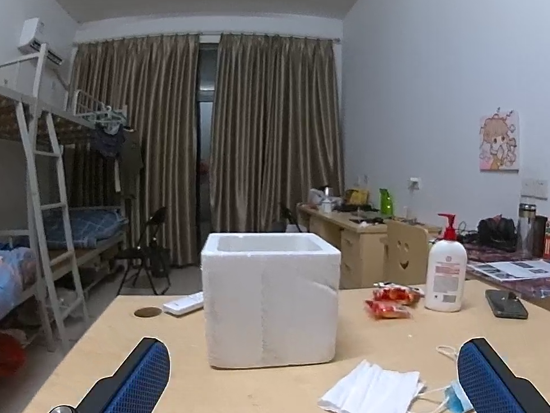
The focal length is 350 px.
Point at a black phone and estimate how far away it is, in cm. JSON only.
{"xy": [507, 304], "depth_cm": 65.7}
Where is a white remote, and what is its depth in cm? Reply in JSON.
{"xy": [183, 302], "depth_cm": 63.5}
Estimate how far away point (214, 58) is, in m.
3.612
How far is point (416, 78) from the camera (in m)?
2.268
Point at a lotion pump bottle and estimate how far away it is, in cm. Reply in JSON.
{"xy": [445, 267], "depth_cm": 64.7}
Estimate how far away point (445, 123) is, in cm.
197.0
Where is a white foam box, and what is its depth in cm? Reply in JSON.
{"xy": [271, 298], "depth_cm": 43.0}
